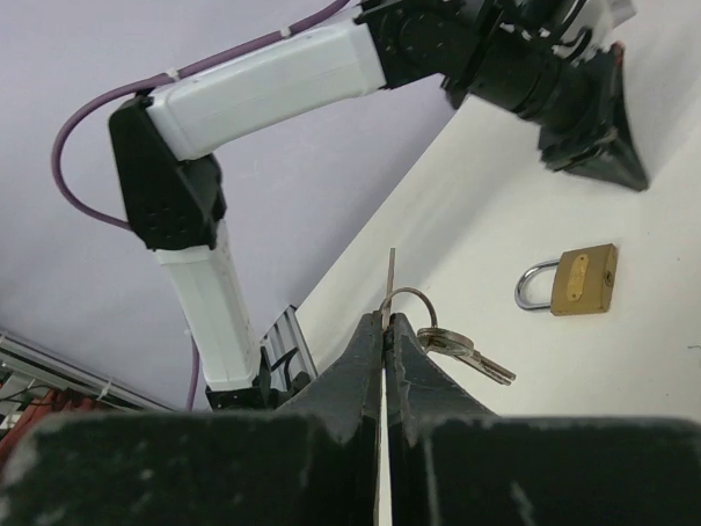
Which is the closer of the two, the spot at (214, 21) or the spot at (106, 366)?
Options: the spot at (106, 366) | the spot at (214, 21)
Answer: the spot at (214, 21)
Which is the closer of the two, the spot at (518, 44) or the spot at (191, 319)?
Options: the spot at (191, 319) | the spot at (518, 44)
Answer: the spot at (518, 44)
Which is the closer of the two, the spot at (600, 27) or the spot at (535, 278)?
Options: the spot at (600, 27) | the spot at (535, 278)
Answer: the spot at (600, 27)
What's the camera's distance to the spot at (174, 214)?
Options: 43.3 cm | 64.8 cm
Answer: 43.3 cm
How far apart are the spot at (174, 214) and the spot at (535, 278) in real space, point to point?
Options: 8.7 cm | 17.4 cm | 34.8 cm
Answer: 34.8 cm
